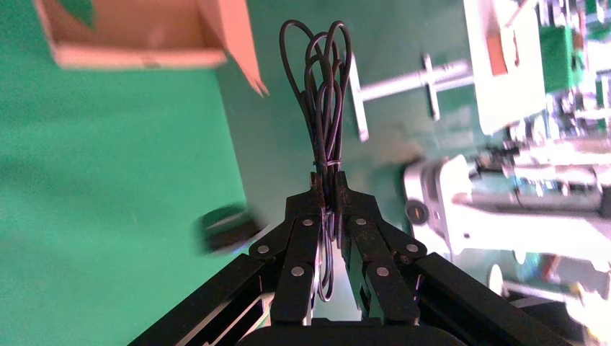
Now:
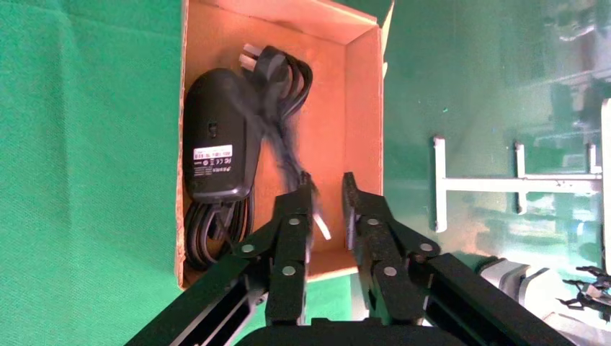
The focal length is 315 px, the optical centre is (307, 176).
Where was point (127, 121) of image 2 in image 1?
out of view
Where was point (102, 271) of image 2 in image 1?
out of view
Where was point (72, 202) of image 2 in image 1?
out of view
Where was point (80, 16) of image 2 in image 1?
out of view
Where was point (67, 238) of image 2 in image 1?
out of view
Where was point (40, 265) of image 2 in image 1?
out of view
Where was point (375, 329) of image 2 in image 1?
on the gripper
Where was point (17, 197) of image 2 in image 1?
out of view
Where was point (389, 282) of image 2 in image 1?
on the gripper
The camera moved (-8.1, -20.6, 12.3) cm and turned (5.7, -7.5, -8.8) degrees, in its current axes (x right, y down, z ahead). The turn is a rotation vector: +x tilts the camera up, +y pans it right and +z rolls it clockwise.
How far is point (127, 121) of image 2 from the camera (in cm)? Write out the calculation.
Same point in image 1: out of view, so can't triangulate
Depth ≈ 24.4 cm
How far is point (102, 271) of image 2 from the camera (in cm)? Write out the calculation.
Same point in image 1: out of view, so can't triangulate
Depth ≈ 23.6 cm
